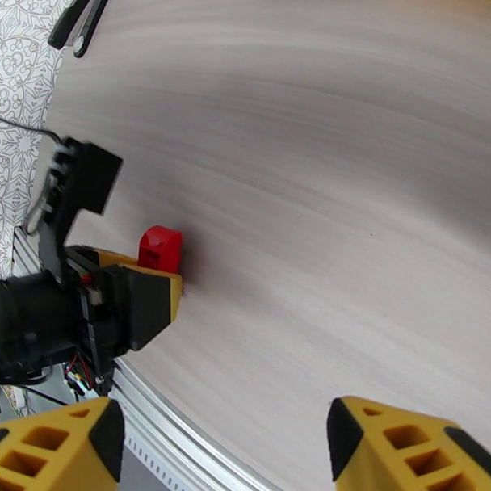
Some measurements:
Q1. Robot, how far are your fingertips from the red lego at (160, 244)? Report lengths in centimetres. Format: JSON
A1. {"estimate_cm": 19.4}

